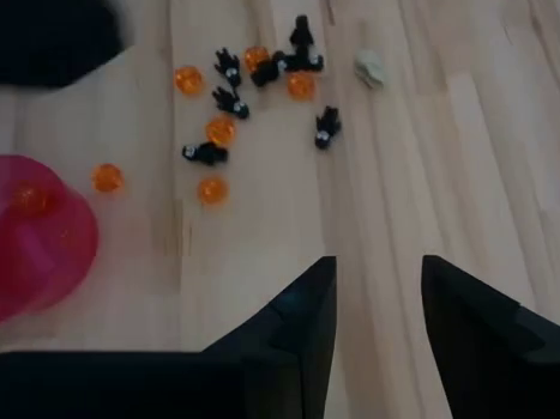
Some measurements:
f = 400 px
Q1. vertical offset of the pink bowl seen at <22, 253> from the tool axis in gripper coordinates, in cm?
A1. Down by 8.4 centimeters.

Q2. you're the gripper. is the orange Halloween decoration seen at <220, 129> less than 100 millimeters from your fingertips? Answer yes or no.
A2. No.

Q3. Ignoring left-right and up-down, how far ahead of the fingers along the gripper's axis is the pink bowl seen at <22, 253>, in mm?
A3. Roughly 172 millimeters.

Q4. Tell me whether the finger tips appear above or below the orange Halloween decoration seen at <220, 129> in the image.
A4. Below.

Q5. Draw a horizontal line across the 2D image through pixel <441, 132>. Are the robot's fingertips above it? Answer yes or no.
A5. No.

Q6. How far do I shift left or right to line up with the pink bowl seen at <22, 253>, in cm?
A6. Left by 25.6 centimeters.

